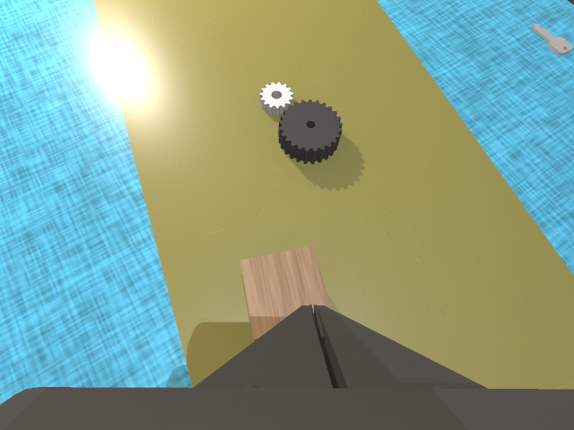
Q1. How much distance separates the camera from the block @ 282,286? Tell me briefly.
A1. 7.6 inches, roughly.

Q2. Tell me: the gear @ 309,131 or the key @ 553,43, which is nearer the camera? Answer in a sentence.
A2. I'd say the gear.

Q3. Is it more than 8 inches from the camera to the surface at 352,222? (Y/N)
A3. Y

